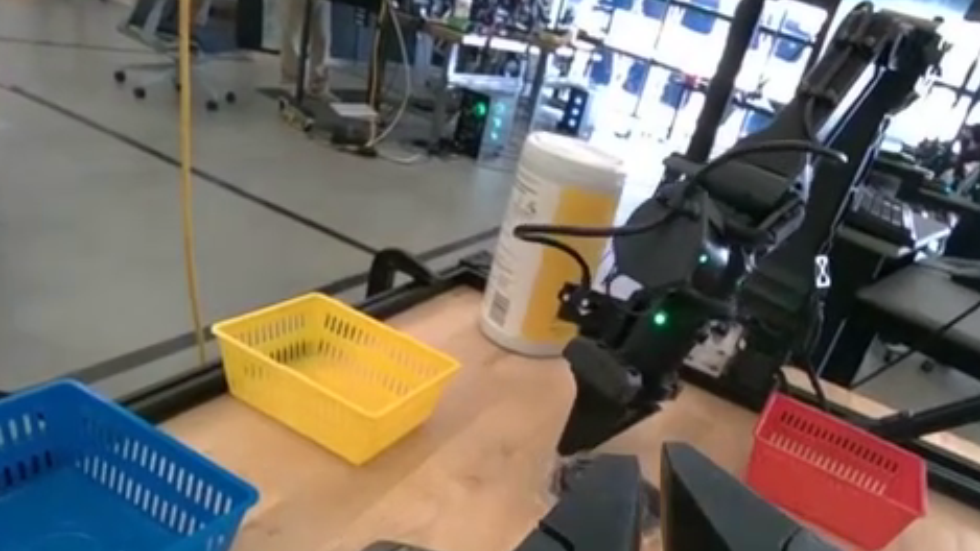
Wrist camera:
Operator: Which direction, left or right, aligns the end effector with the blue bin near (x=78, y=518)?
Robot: My answer: left.
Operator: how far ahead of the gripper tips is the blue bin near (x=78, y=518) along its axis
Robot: Something like 22.4 centimeters.
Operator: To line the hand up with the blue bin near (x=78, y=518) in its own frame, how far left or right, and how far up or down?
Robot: Move 29.5 centimeters left and 16.4 centimeters down.
